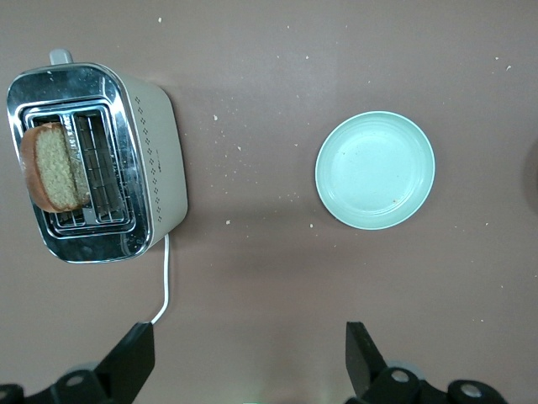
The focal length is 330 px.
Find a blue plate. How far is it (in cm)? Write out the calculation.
Position in the image: (376, 160)
Edge pixels: (315, 170), (434, 170)
Size in pixels = 434 - 315 = 119 px
Real size ≈ 19.7 cm
Distance = focal length × real size / size in pixels = 330 × 19.7 / 119 = 54.6 cm
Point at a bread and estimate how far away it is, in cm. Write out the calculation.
Position in the image: (51, 172)
Edge pixels: (42, 125), (63, 211)
Size in pixels = √((63 - 42)² + (211 - 125)²) = 89 px
Real size ≈ 10.1 cm
Distance = focal length × real size / size in pixels = 330 × 10.1 / 89 = 37.4 cm
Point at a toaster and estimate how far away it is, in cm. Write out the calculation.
Position in the image: (116, 117)
Edge pixels: (78, 63), (123, 259)
Size in pixels = √((123 - 78)² + (259 - 63)²) = 201 px
Real size ≈ 24.2 cm
Distance = focal length × real size / size in pixels = 330 × 24.2 / 201 = 39.7 cm
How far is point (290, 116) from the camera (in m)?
0.549
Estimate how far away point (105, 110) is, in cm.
38.3
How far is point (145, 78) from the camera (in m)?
0.547
